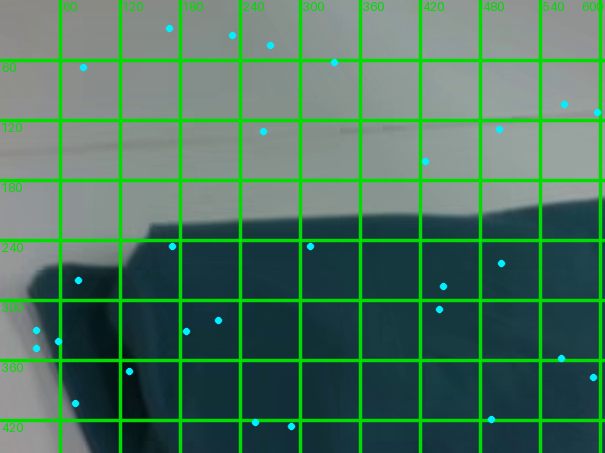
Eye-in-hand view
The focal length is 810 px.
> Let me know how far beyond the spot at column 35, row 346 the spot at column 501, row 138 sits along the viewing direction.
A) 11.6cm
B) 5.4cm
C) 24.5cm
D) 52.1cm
C
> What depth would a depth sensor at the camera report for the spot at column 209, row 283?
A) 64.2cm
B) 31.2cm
B
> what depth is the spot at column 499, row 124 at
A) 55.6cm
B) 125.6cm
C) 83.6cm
A
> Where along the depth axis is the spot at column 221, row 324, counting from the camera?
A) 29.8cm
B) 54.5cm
A
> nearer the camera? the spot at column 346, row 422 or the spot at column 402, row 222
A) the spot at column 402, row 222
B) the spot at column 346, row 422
B
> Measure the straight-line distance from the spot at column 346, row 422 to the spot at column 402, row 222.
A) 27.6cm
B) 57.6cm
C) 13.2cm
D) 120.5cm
C
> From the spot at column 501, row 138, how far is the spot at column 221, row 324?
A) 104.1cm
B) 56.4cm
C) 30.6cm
C
